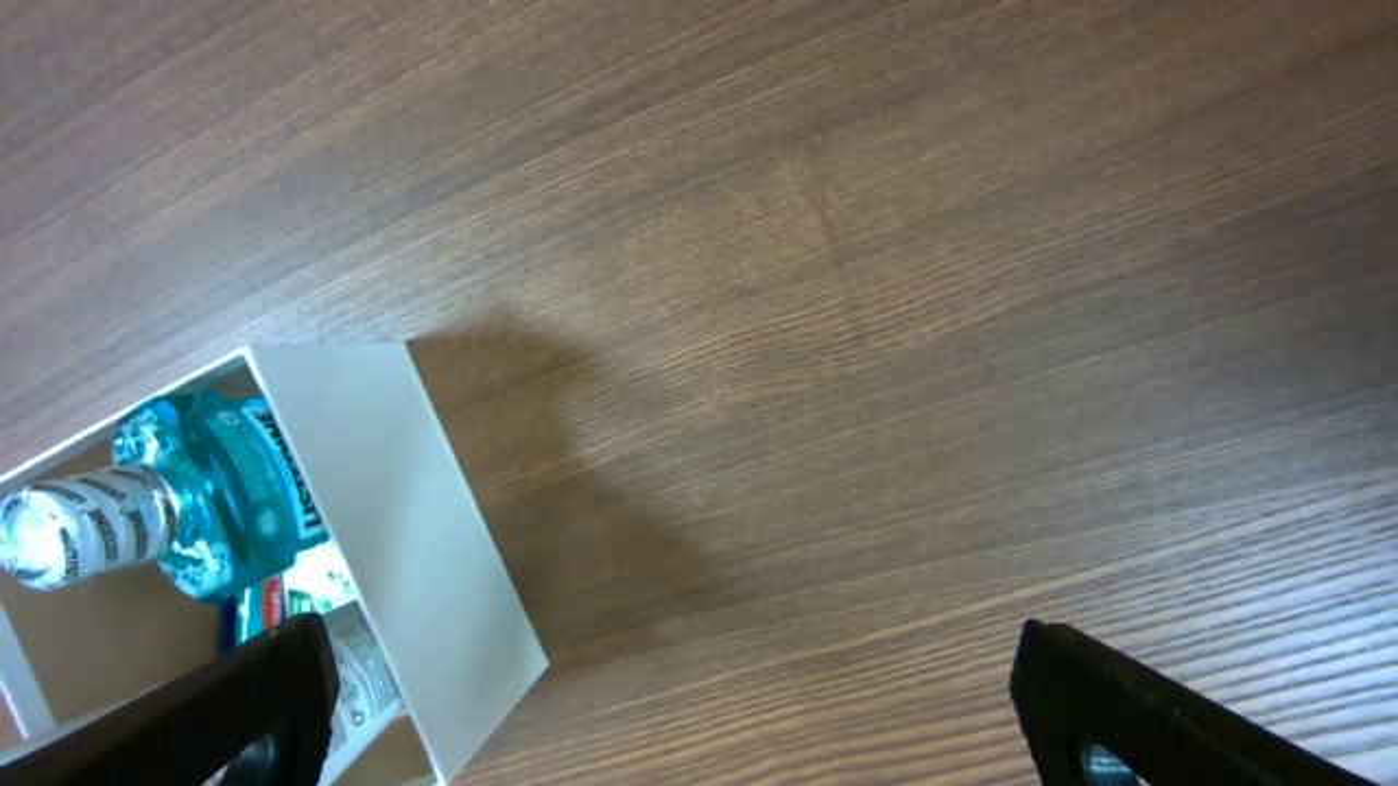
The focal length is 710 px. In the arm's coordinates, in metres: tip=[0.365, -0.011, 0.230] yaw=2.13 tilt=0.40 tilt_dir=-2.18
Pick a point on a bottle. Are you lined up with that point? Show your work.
Bottle: pixel (202, 505)
Going straight down, the gripper lands at: (779, 432)
Gap right in the image ~ -0.185 m
Gap up in the image ~ -0.014 m
Image right, in the arm's axes = (cos(yaw), sin(yaw)) = (cos(2.13), sin(2.13)) = (-0.531, 0.848)
Image up, in the arm's axes = (-sin(yaw), cos(yaw)) = (-0.848, -0.531)
Move = gap right * image right + gap up * image up = -0.185 * (-0.531, 0.848) + (-0.014) * (-0.848, -0.531) = (0.110, -0.149) m
Target = tip + move = (0.365, -0.011) + (0.110, -0.149) = (0.475, -0.160) m
Length of the move = sqrt(0.110**2 + (-0.149)**2) = 0.185 m
Lined up (within 0.02 m)? 0.185 >= 0.02, so no
